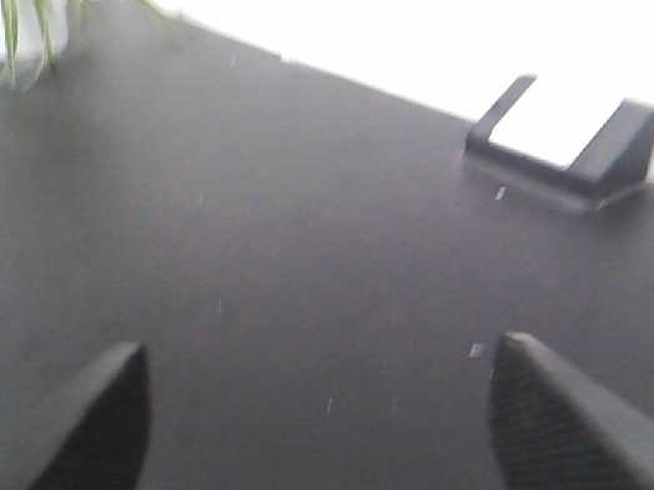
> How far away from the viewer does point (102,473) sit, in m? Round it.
0.09m
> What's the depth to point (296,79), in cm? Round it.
86cm
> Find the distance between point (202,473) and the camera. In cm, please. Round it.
31cm
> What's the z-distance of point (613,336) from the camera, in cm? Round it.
39cm
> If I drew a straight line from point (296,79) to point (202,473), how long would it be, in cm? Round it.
65cm
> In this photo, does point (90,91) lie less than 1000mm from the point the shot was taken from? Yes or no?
yes
